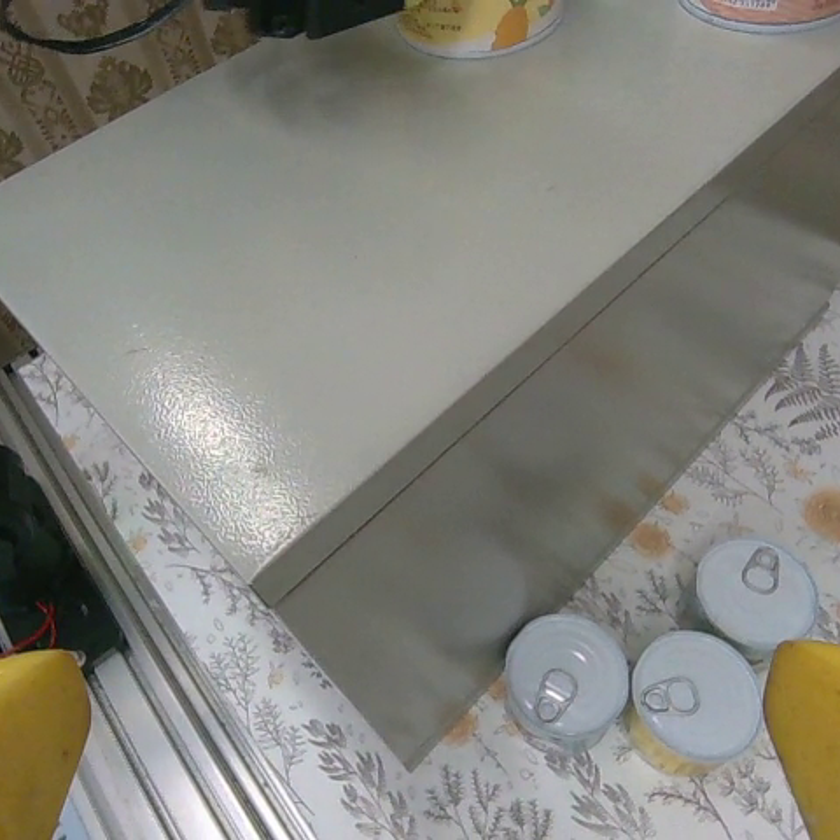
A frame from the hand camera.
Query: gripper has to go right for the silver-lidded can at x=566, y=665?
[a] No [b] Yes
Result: [b]
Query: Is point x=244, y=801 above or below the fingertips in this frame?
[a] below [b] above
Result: [a]
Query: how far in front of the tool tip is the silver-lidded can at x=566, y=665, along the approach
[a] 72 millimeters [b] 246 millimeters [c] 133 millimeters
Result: [b]
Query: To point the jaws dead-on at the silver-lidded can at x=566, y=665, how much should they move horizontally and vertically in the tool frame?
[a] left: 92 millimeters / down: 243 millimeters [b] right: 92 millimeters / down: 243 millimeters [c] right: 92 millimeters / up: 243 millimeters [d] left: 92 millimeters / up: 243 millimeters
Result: [b]
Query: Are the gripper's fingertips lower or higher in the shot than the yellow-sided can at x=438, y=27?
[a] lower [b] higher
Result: [a]
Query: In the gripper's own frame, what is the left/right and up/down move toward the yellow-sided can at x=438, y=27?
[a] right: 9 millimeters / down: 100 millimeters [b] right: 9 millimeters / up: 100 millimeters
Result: [b]
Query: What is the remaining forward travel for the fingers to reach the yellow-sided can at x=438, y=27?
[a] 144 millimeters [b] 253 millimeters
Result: [b]
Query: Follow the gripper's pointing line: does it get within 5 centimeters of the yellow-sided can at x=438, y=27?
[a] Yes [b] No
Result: [b]
